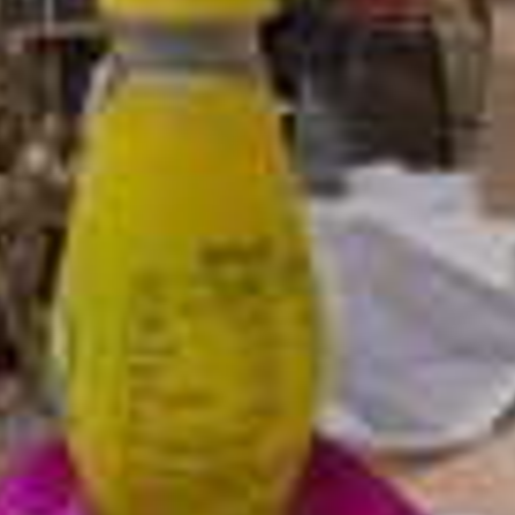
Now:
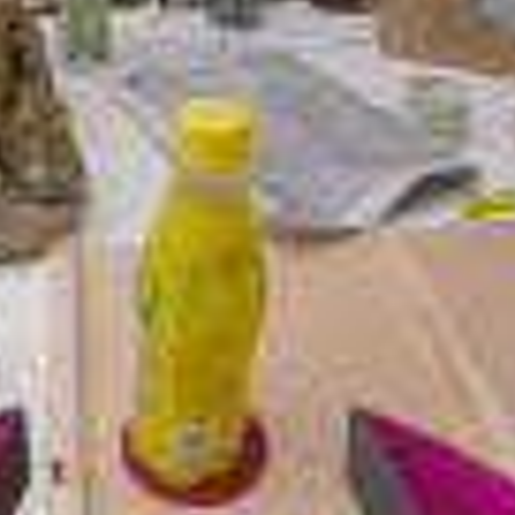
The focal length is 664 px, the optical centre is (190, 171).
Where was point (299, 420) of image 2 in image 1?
out of view
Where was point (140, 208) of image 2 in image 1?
hidden
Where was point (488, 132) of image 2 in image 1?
out of view
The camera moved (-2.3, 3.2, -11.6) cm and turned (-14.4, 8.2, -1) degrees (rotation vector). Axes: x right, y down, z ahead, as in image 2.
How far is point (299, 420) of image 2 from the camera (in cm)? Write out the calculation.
Same point in image 1: out of view, so can't triangulate
Depth ≈ 40.6 cm
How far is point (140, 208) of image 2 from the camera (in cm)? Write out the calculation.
Same point in image 1: hidden, so can't triangulate
Depth ≈ 60.9 cm
